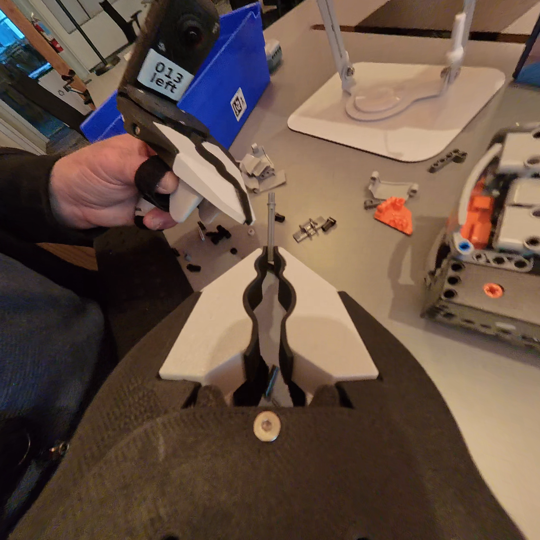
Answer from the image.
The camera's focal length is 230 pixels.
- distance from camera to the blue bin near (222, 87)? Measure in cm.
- around 32.9cm
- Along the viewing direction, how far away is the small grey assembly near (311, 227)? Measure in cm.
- around 24.9cm
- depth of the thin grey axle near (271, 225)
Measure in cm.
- around 14.7cm
